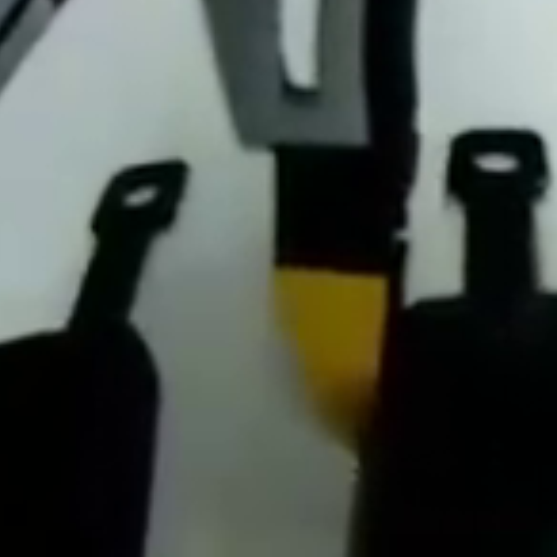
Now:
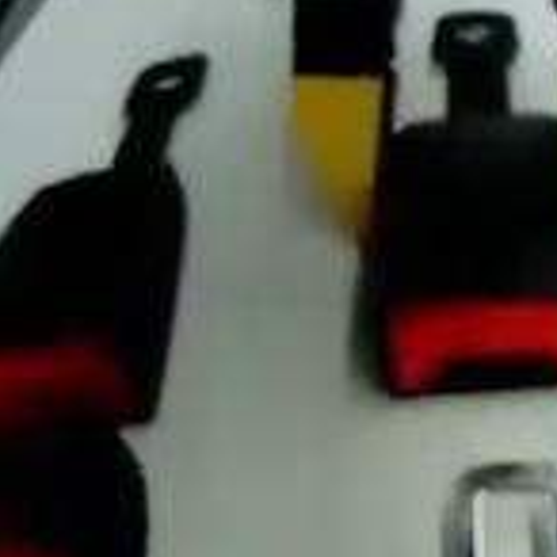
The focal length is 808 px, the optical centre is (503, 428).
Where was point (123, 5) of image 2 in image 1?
[95, 94]
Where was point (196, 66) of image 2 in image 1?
[175, 176]
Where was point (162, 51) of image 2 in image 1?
[136, 153]
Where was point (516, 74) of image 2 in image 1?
[547, 216]
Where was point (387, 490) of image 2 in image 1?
out of view
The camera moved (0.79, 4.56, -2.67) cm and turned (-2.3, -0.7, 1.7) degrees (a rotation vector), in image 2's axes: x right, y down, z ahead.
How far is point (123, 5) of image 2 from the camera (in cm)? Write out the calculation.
In image 1: (95, 94)
Lens distortion: too large to triangulate
Depth by eye ≈ 29.4 cm
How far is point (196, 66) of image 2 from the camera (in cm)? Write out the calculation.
In image 1: (175, 176)
Lens distortion: too large to triangulate
Depth by eye ≈ 24.5 cm
